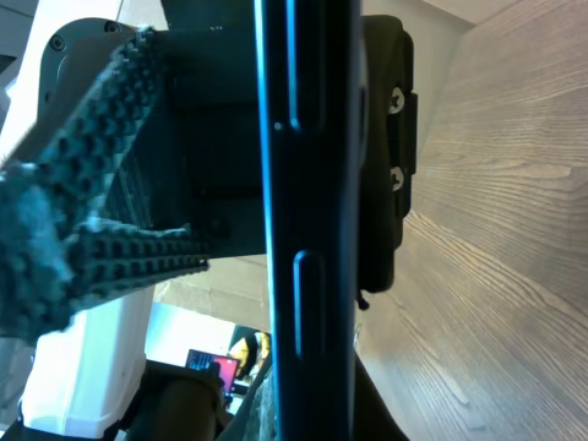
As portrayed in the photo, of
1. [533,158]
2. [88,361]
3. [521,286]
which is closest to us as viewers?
[88,361]

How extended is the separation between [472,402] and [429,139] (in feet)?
1.78

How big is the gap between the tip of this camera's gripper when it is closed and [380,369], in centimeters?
71.0

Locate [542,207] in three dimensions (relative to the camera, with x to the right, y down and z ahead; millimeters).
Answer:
(271, -14, 410)

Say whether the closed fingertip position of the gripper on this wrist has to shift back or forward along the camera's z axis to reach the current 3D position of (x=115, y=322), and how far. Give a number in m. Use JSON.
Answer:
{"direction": "forward", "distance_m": 0.146}

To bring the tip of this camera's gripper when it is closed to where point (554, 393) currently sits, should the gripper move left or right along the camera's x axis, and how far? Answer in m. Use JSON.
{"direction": "right", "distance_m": 0.221}

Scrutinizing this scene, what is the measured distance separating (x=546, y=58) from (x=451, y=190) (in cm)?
24.0

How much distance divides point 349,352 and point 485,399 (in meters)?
0.45

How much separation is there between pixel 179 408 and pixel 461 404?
0.34 meters

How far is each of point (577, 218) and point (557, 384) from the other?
6.01 inches

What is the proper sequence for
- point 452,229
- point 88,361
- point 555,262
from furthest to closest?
point 452,229, point 555,262, point 88,361

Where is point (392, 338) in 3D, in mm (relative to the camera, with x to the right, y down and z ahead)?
(184, 220, 727)

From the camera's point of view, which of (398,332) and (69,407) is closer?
(69,407)

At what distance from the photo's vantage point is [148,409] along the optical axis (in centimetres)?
29.9

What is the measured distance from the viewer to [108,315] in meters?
0.24

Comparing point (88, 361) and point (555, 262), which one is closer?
point (88, 361)

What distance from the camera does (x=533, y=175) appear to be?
1.441 ft

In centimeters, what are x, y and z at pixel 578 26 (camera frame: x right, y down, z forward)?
(32.5, -22.2, 42.2)

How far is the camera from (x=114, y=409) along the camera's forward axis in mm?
257

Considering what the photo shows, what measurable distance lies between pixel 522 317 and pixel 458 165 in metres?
0.32

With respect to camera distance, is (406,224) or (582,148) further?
(406,224)

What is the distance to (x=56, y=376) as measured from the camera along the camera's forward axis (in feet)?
0.81

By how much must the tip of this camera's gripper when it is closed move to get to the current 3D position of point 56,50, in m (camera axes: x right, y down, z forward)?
(-0.112, -0.110, 0.089)

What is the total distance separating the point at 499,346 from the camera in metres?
0.42

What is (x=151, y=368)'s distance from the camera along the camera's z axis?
12.73 inches

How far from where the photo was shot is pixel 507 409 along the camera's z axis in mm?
382

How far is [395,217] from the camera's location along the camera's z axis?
13.0cm
